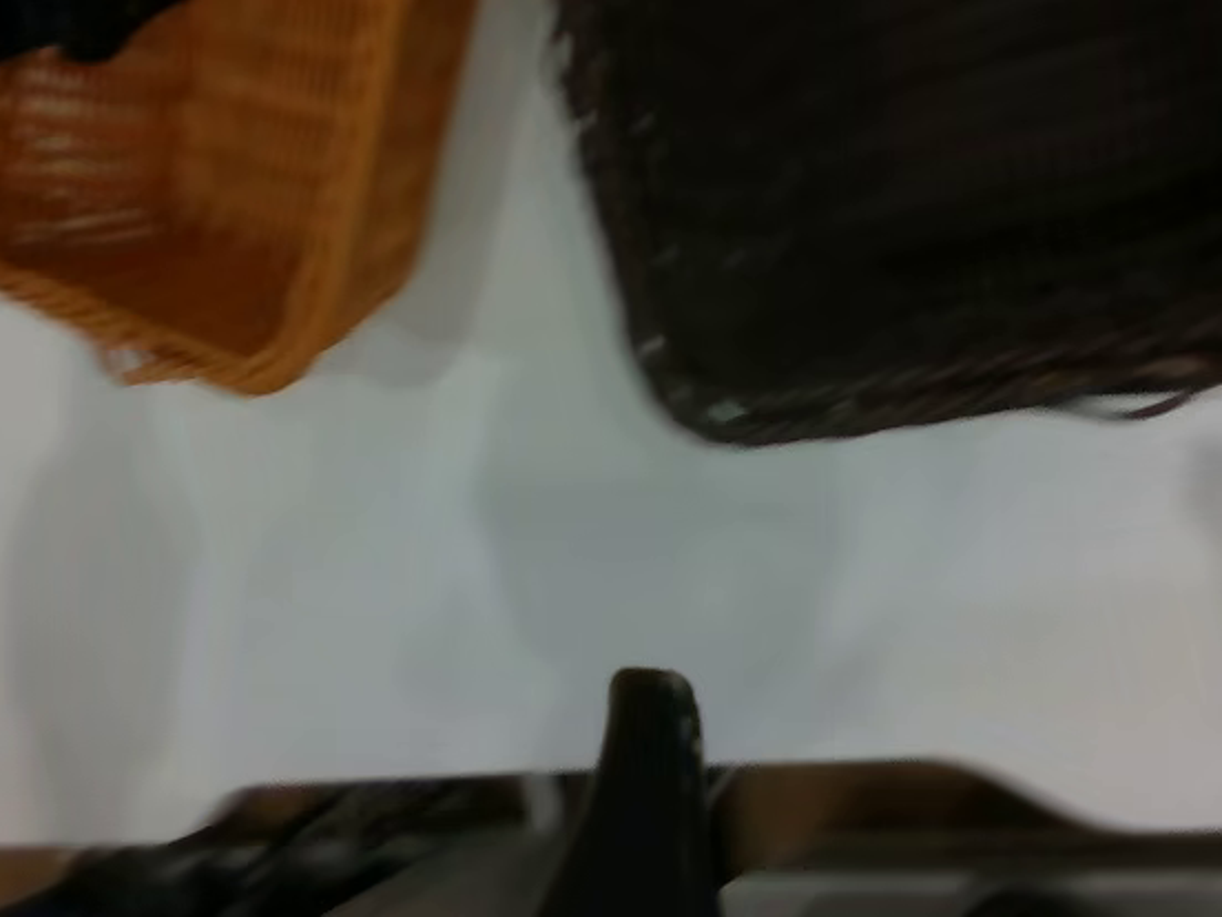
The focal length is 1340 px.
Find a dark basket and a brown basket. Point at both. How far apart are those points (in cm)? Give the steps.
Dark basket: pixel (908, 102), depth ≈ 43.1 cm
Brown basket: pixel (204, 198), depth ≈ 56.5 cm
Gap across the image ≈ 25.6 cm
Depth gap = 56.5 - 43.1 = 13.4 cm
Straight-line distance = √(gap across the image² + depth gap²) = √(25.6² + 13.4²) = 28.9 cm
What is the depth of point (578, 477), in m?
0.51
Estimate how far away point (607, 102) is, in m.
0.40
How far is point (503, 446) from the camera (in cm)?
52.5
